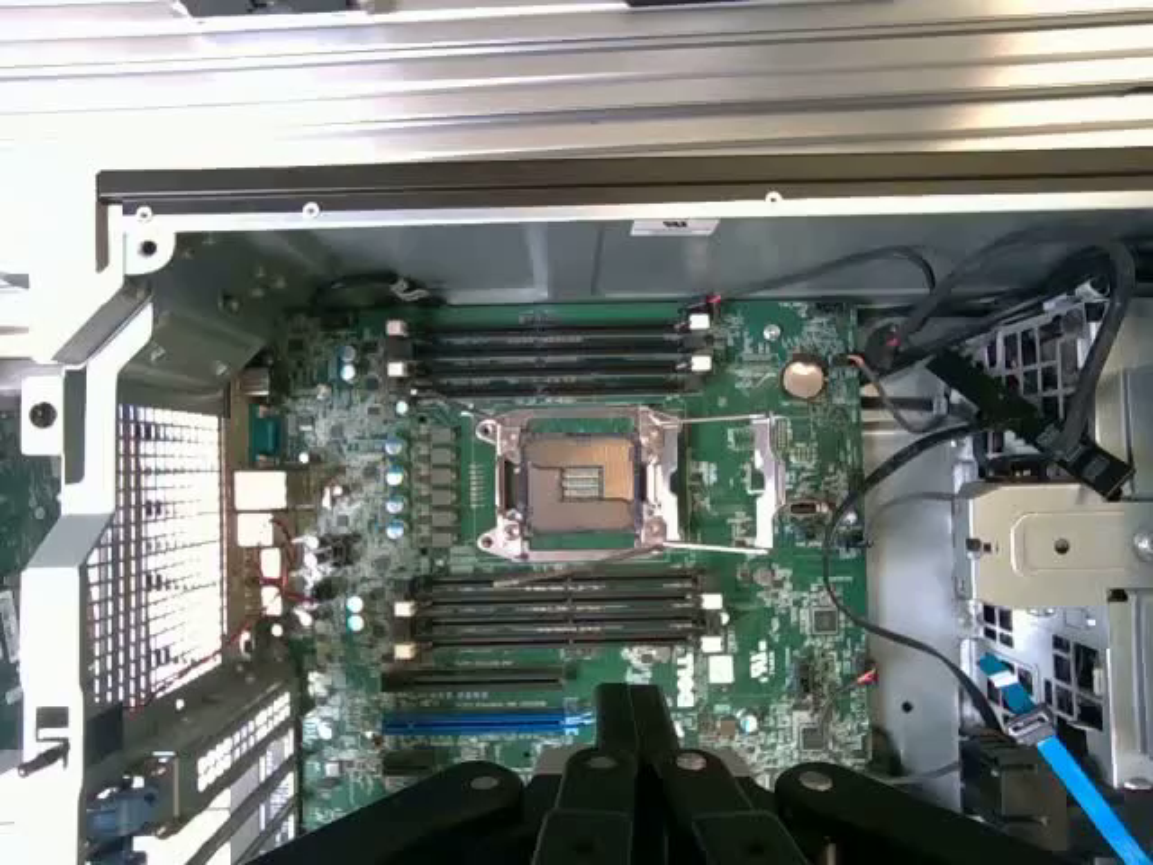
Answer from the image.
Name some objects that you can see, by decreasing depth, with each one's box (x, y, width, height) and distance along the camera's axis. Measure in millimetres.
1. silver metal bracket: [476, 407, 205, 155]; 354 mm
2. green computer motherboard: [250, 301, 618, 528]; 353 mm
3. black cable: [308, 270, 123, 42]; 326 mm
4. silver metal bracket: [751, 416, 34, 134]; 307 mm
5. black cable: [822, 423, 180, 307]; 300 mm
6. silver metal bracket: [955, 483, 198, 126]; 275 mm
7. black cable: [719, 245, 218, 56]; 266 mm
8. blue cable: [978, 654, 175, 211]; 255 mm
9. black cable: [1056, 241, 81, 211]; 245 mm
10. silver metal bracket: [20, 305, 133, 556]; 205 mm

